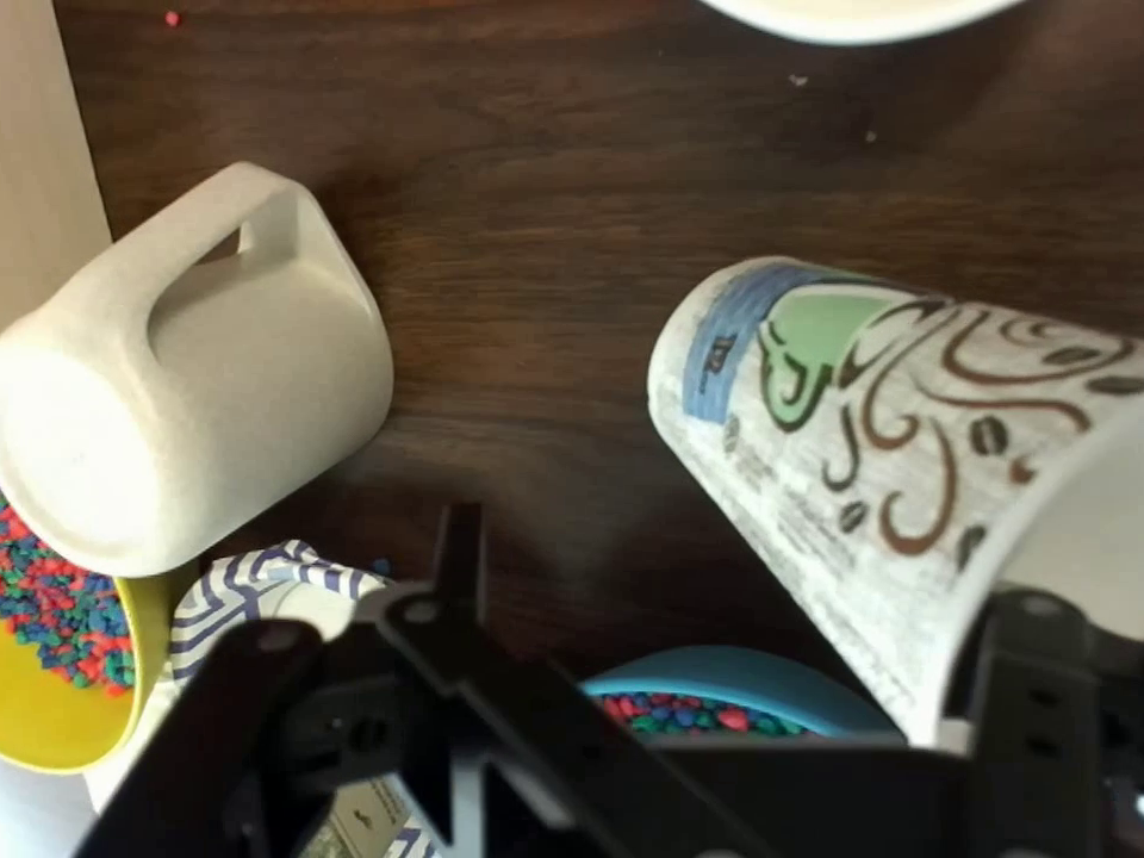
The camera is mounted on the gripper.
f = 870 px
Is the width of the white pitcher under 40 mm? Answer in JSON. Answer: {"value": false}
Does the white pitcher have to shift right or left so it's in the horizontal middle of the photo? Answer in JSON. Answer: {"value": "right"}
